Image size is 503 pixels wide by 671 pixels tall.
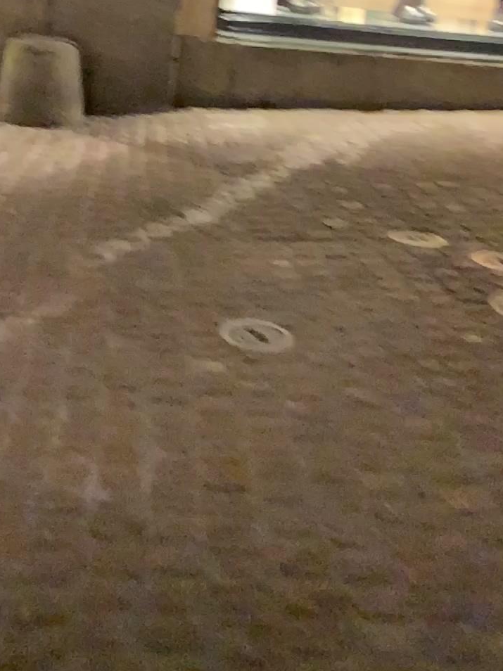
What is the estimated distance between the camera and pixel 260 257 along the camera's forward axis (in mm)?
3729

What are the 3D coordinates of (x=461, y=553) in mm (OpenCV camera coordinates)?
(388, 398, 2158)

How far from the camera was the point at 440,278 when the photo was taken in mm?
3649

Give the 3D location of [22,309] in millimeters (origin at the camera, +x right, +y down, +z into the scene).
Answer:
(-643, -71, 3153)

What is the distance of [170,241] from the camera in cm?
382

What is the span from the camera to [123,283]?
11.2 ft

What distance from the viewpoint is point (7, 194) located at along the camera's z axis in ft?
13.9

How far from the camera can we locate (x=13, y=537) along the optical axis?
2072 mm

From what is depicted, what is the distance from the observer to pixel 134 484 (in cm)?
230

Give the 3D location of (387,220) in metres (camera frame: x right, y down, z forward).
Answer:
(0.51, -0.43, 4.22)

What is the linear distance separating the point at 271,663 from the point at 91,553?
417mm

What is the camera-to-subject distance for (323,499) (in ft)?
7.54

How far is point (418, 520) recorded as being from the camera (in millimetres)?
2251
